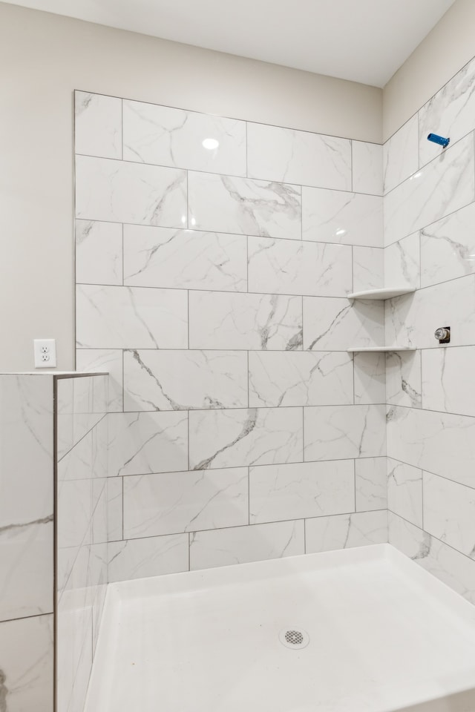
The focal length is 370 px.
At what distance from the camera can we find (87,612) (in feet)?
3.28

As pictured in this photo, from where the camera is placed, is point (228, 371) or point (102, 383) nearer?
point (102, 383)

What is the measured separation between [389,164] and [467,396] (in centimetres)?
113

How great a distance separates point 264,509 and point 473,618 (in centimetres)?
80

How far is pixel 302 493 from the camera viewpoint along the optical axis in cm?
162

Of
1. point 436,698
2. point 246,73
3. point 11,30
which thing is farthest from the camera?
point 246,73

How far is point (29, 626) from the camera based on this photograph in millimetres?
619

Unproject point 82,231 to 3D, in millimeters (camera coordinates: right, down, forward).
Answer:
(-589, -473, 1399)

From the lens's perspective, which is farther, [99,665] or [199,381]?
[199,381]

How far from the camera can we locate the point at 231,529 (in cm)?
154

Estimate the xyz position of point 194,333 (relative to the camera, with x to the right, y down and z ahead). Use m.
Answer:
(-0.17, -0.09, 1.51)

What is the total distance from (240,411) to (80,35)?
1588 millimetres

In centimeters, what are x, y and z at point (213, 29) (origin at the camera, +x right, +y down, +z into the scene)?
(-10, -129, 146)

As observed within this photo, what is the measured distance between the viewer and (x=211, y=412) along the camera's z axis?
5.02 ft

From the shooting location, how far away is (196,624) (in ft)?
4.31

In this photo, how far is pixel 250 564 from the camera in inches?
60.9

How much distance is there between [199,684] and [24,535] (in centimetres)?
83

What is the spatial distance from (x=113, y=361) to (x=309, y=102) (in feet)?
4.72

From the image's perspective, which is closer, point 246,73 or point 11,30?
point 11,30

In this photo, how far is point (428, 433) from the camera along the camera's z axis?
1.49 meters

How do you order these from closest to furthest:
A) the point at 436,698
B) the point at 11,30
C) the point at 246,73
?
1. the point at 436,698
2. the point at 11,30
3. the point at 246,73

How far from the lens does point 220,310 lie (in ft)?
5.05

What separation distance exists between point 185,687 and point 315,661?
1.30 ft
